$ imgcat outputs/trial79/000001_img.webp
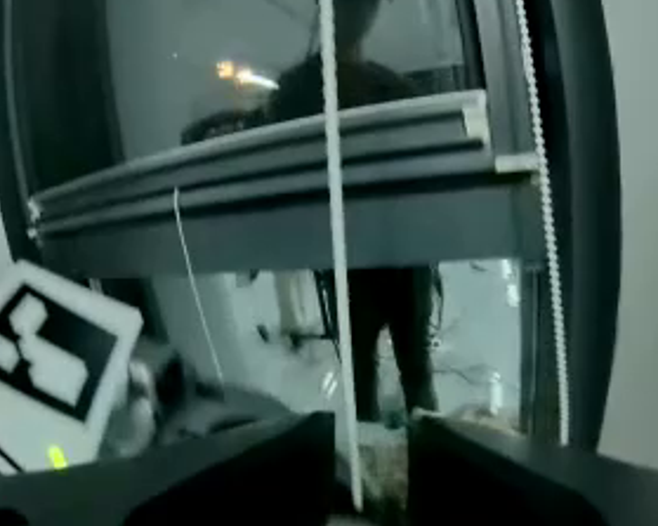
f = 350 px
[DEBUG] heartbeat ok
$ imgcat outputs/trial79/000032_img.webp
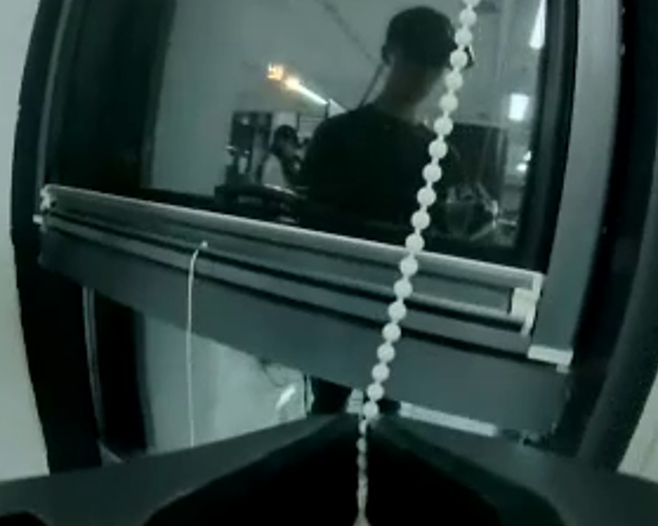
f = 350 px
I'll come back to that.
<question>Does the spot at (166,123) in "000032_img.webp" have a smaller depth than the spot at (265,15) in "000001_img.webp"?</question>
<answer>No.</answer>
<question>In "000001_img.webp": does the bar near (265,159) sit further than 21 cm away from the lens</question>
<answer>Yes.</answer>
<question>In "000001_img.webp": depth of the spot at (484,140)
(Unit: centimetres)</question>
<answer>24.8 cm.</answer>
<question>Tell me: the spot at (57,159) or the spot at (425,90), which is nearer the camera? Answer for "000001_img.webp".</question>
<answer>The spot at (425,90).</answer>
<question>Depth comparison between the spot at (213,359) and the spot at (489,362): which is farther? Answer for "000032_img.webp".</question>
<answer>The spot at (213,359).</answer>
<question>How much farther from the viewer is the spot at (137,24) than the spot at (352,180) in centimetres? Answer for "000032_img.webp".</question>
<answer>10.0 cm.</answer>
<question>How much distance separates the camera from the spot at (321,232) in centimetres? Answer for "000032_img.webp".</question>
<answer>30.8 cm.</answer>
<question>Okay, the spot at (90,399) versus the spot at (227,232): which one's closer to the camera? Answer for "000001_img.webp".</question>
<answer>The spot at (90,399).</answer>
